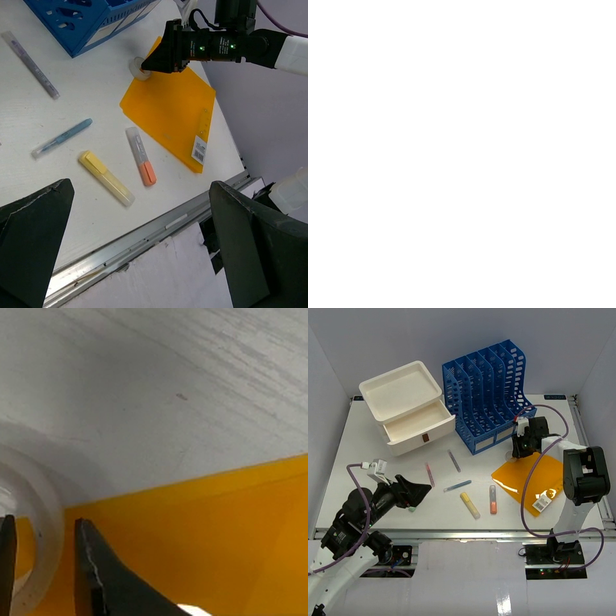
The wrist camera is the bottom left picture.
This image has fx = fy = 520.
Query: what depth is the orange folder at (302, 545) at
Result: Around 0.157 m.
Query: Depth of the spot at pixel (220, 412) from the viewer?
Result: Around 0.148 m.
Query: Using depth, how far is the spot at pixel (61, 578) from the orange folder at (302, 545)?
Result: Around 0.071 m.
